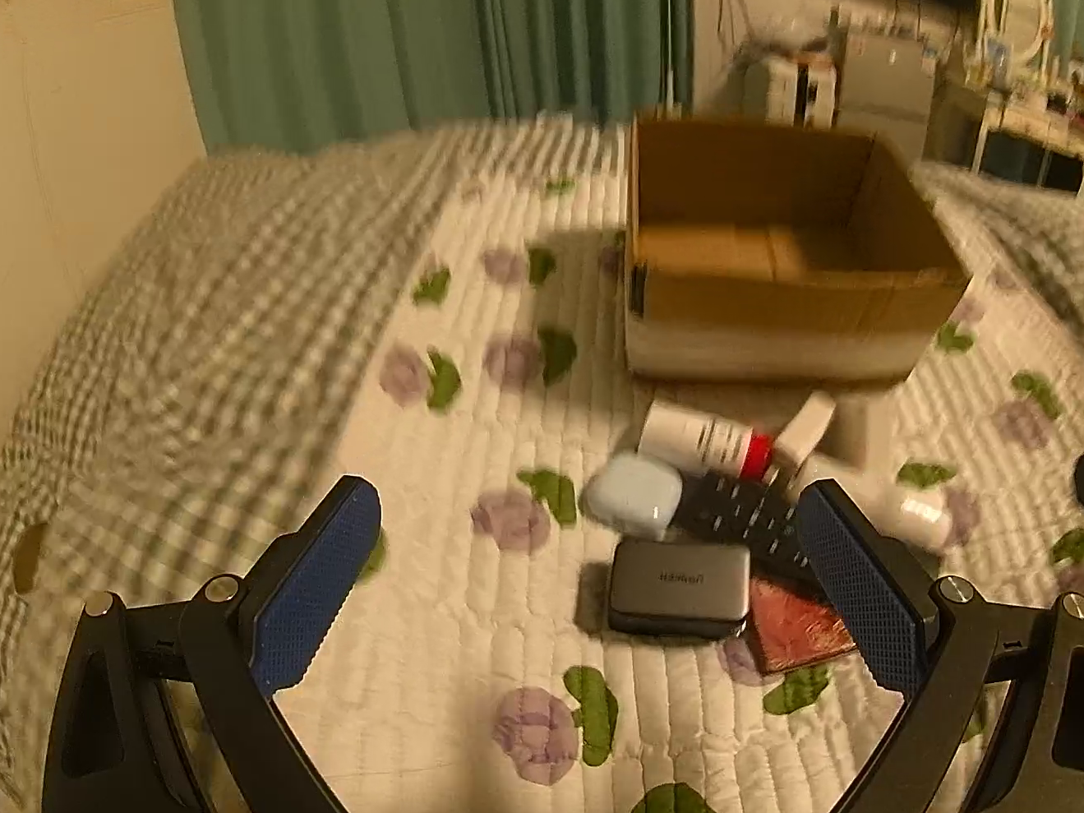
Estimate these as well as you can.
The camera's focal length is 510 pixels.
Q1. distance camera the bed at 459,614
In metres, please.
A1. around 0.207 m

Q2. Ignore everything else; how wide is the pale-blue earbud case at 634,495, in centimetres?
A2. around 5.1 cm

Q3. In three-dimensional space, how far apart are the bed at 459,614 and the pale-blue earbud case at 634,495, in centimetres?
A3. around 11.4 cm

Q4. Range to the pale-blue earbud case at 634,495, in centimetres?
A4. around 26.8 cm

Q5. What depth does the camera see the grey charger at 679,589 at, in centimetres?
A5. around 21.1 cm

